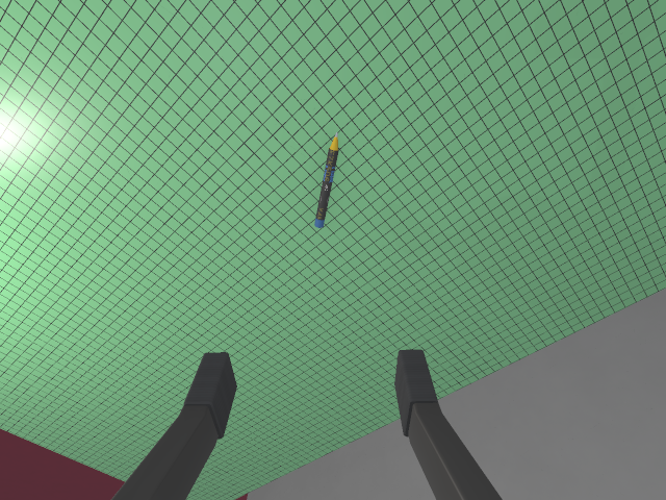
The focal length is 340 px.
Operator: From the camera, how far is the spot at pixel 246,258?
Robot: 412 mm
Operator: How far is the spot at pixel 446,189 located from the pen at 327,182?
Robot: 129 mm
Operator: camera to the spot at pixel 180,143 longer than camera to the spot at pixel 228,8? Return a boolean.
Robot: True
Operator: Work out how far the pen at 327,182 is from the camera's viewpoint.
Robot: 353 mm
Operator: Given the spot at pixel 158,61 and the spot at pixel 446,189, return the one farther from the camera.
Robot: The spot at pixel 446,189
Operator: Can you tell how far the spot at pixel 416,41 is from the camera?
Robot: 297 mm
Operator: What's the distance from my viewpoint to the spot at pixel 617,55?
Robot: 303 mm
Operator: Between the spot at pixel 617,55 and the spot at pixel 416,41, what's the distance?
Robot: 180 mm
